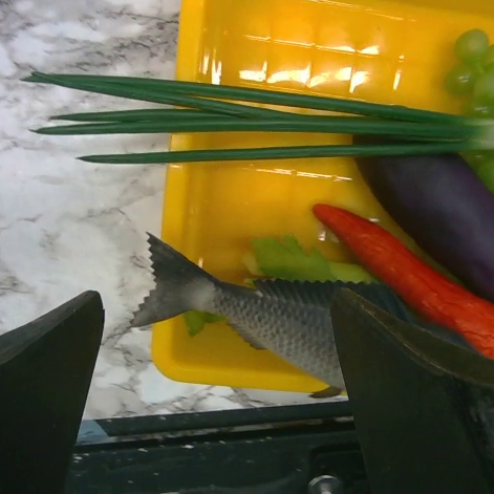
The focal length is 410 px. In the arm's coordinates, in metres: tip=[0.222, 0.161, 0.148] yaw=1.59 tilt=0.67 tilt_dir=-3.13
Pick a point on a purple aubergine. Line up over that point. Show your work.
Purple aubergine: at (433, 194)
Spot straight below the gripper: (222, 235)
Gap right in the image ≈ 0.119 m
Gap up in the image ≈ 0.030 m
Image right, in the arm's axes = (cos(yaw), sin(yaw)) = (cos(1.59), sin(1.59)) = (-0.019, 1.000)
Image up, in the arm's axes = (-sin(yaw), cos(yaw)) = (-1.000, -0.019)
Move = gap right * image right + gap up * image up = 0.119 * (-0.019, 1.000) + 0.030 * (-1.000, -0.019) = (-0.032, 0.118) m
Target = tip + move = (0.222, 0.161) + (-0.032, 0.118) = (0.190, 0.279) m
Length of the move = sqrt((-0.032)^2 + 0.118^2) = 0.122 m
Lined up to begin with (within 0.02 m)? 0.122 >= 0.02, so no
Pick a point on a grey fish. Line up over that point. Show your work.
Grey fish: at (282, 316)
Spot straight below the gripper: (222, 235)
Gap right in the image ≈ 0.030 m
Gap up in the image ≈ -0.028 m
Image right, in the arm's axes = (cos(yaw), sin(yaw)) = (cos(1.59), sin(1.59)) = (-0.019, 1.000)
Image up, in the arm's axes = (-sin(yaw), cos(yaw)) = (-1.000, -0.019)
Move = gap right * image right + gap up * image up = 0.030 * (-0.019, 1.000) + (-0.028) * (-1.000, -0.019) = (0.027, 0.031) m
Target = tip + move = (0.222, 0.161) + (0.027, 0.031) = (0.249, 0.192) m
Length of the move = sqrt(0.027^2 + 0.031^2) = 0.041 m
Lined up to begin with (within 0.02 m)? 0.041 >= 0.02, so no
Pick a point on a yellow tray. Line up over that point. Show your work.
Yellow tray: at (382, 47)
Spot straight below the gripper: (222, 235)
Gap right in the image ≈ 0.100 m
Gap up in the image ≈ 0.117 m
Image right, in the arm's axes = (cos(yaw), sin(yaw)) = (cos(1.59), sin(1.59)) = (-0.019, 1.000)
Image up, in the arm's axes = (-sin(yaw), cos(yaw)) = (-1.000, -0.019)
Move = gap right * image right + gap up * image up = 0.100 * (-0.019, 1.000) + 0.117 * (-1.000, -0.019) = (-0.119, 0.098) m
Target = tip + move = (0.222, 0.161) + (-0.119, 0.098) = (0.103, 0.259) m
Length of the move = sqrt((-0.119)^2 + 0.098^2) = 0.154 m
Lined up to begin with (within 0.02 m)? 0.154 >= 0.02, so no
